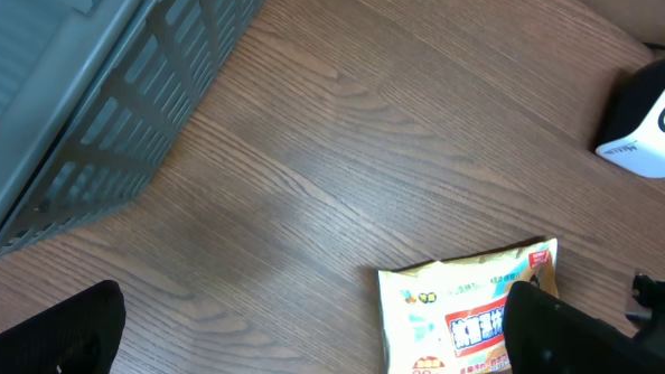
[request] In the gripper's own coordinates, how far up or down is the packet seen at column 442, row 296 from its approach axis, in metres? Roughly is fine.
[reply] down 0.22
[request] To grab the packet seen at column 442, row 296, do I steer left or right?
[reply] right
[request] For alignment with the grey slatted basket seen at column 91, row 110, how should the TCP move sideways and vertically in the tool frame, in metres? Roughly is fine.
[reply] left 0.09, then up 0.03
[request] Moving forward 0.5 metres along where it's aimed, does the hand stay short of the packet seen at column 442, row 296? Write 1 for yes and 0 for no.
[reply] 0
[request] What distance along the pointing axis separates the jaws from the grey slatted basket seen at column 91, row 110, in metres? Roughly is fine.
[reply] 0.08
